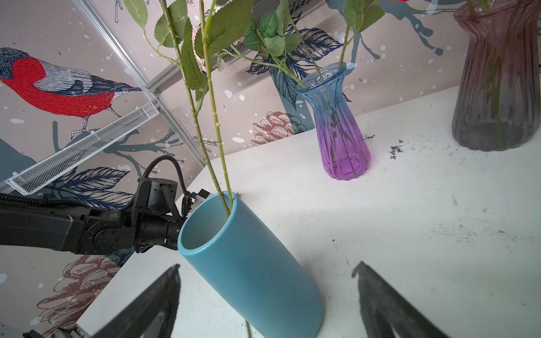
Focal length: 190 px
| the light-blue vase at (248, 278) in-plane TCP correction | left 0.018 meters; down 0.086 meters |
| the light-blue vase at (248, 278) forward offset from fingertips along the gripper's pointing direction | 0.057 meters |
